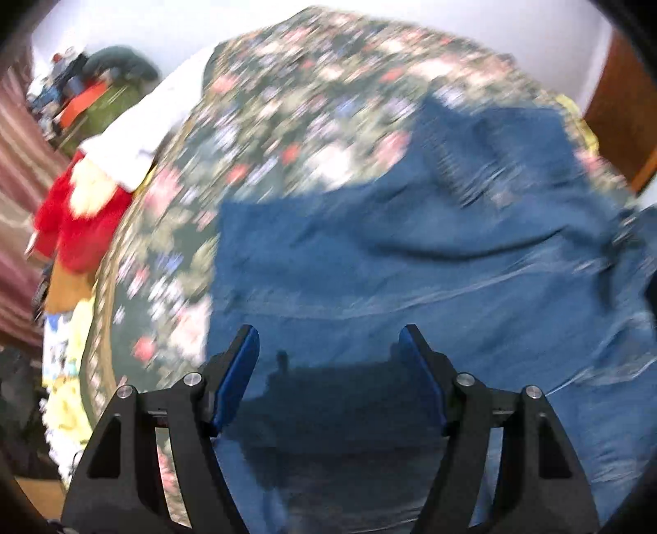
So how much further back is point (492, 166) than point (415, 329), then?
7.2 centimeters

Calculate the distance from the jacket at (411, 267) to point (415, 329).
9.2 centimeters

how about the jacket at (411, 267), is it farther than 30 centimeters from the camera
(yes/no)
no

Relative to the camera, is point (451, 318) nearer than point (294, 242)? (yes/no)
yes

